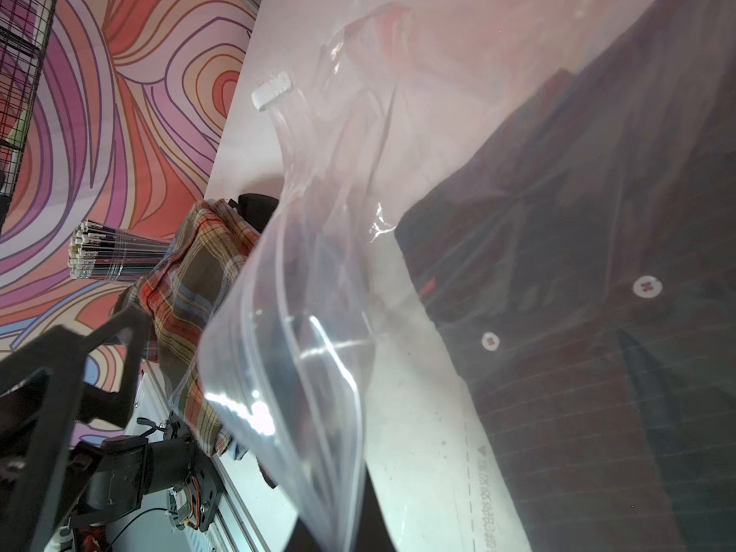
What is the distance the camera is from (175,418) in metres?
0.508

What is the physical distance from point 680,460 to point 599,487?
0.119 feet

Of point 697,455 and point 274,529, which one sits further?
point 274,529

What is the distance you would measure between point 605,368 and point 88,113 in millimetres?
763

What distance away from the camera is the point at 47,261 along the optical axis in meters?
0.511

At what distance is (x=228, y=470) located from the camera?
1.340ft

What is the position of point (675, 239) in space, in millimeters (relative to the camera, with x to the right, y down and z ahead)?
(153, -17, 167)

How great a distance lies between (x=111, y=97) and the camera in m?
0.518

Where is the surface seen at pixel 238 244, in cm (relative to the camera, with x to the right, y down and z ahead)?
(-13.5, -3.1, 30.9)

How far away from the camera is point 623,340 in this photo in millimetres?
171

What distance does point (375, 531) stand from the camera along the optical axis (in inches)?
2.39

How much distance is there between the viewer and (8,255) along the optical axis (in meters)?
0.473

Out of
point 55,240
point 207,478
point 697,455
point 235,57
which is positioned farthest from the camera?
point 235,57

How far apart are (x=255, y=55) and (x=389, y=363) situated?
0.601 metres

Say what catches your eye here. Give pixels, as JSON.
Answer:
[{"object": "vacuum bag", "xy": [261, 412]}]

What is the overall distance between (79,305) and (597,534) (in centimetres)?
78.7

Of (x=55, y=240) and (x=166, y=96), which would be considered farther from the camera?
(x=166, y=96)

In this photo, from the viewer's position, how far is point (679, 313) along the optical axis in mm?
160
